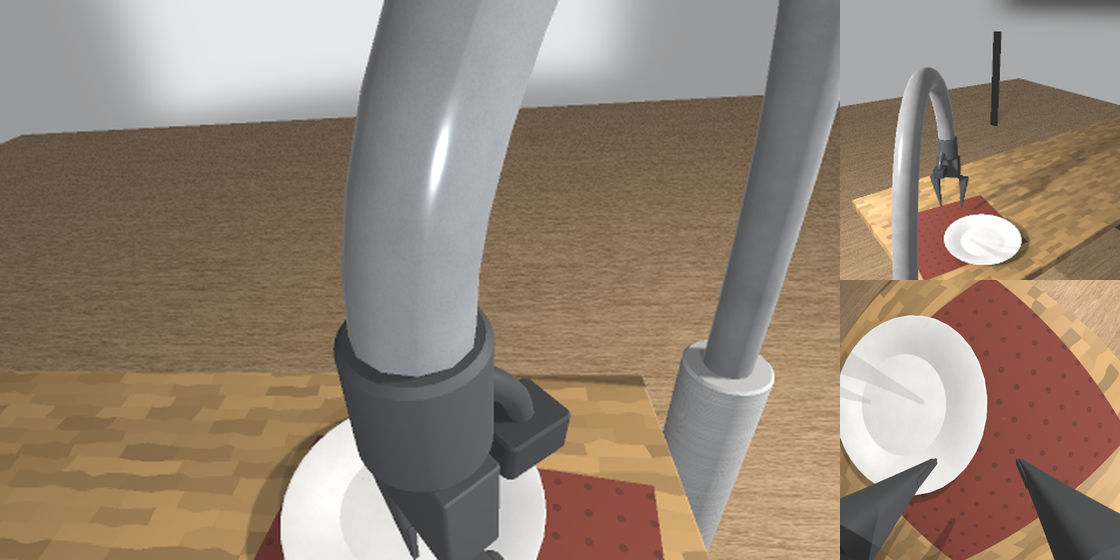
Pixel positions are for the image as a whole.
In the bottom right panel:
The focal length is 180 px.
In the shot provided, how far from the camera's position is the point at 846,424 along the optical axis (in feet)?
0.720

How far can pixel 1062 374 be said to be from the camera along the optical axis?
196mm

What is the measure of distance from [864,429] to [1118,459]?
0.366 m

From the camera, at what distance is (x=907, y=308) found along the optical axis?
0.212 m

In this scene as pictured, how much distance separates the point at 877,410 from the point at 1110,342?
136.9cm

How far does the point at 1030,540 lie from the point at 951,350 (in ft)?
0.923

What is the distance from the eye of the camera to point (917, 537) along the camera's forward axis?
0.238 metres

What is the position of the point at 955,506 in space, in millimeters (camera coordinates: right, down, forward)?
(-34, 117, 224)

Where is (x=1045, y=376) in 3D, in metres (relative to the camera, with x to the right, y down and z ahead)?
(0.078, -0.052, 0.199)

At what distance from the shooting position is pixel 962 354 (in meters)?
0.192

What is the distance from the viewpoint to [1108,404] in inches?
7.55

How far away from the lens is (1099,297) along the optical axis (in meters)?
0.908

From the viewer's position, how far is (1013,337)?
0.199m

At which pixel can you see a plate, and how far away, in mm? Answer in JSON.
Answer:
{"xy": [911, 401], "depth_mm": 215}

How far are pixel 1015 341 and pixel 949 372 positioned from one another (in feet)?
0.288
